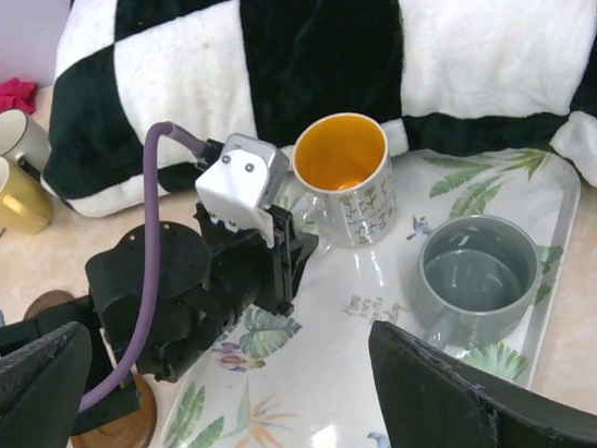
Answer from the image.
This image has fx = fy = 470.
**Question:** From where this photo was taken, how far away is the grey cup at x=476, y=278 in meters? No need to be exact.
**Answer:** 0.45

**Question:** can u tell if the grey cup at x=476, y=278 is left or right of gripper
**Answer:** right

